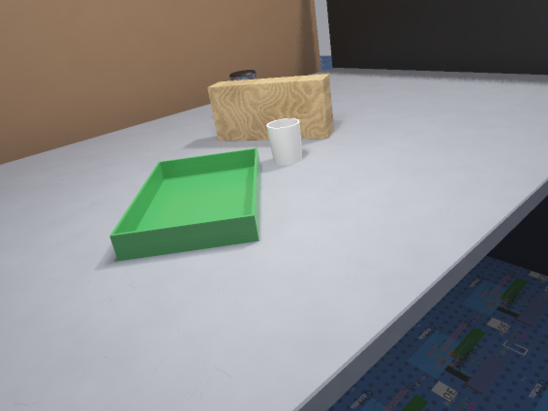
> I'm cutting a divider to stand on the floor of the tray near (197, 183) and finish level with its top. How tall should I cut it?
about 3.3 cm
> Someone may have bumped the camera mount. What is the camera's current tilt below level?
about 26 deg
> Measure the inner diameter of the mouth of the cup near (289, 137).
about 5.5 cm
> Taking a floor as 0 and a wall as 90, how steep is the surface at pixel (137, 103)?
about 90 deg
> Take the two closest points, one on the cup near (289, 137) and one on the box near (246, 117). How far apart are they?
about 9.0 cm
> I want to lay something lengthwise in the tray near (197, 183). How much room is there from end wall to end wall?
about 26.1 cm
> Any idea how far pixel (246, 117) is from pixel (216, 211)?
about 35.3 cm
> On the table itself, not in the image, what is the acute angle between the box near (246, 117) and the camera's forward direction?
about 66 deg
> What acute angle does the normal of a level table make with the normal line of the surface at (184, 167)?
about 90 deg
